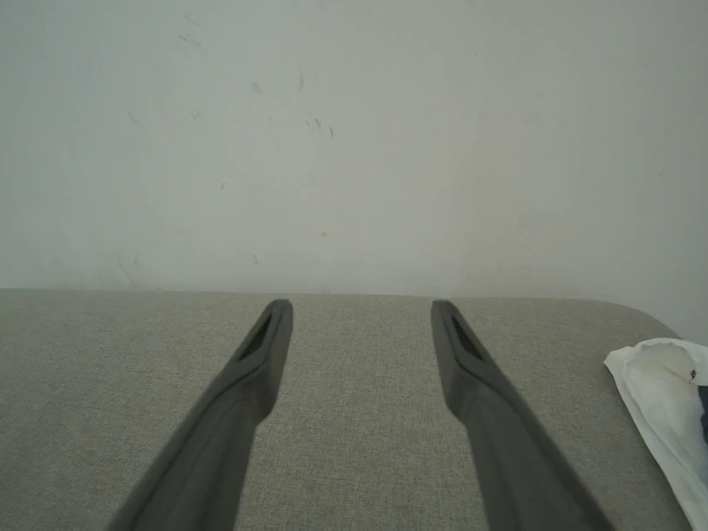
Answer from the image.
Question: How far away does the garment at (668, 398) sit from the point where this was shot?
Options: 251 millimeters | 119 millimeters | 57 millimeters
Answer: 251 millimeters

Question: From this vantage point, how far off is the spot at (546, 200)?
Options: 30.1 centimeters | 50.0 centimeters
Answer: 50.0 centimeters

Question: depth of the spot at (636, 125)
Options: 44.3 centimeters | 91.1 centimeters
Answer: 44.3 centimeters

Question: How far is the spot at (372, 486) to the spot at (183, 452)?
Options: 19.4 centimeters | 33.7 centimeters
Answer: 19.4 centimeters

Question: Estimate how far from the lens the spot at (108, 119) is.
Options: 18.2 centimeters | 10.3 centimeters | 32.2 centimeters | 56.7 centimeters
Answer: 56.7 centimeters

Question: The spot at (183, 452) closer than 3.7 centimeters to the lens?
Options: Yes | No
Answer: No

